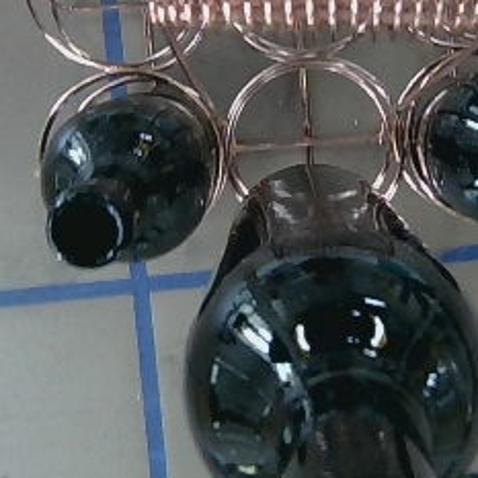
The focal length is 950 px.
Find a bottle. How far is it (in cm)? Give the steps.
Pixel: (130, 165)
Edges: (41, 191), (213, 165)
Apparent size = sqrt((213 - 41)**2 + (191 - 165)**2) = 174 px
Actual size ~ 7.3 cm
Depth = focal length * actual size / apparent size = 950 * 7.3 / 174 = 39.9 cm
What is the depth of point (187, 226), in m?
0.40
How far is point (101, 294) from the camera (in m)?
0.56
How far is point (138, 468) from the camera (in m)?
0.57
